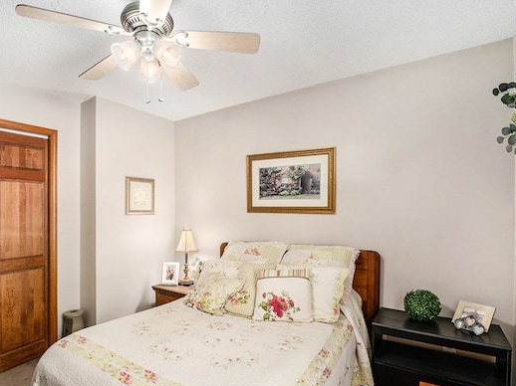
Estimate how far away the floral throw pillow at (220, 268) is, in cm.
274.8
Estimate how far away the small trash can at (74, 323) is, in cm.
318.6
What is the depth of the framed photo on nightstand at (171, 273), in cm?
357.8
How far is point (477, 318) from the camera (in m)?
2.110
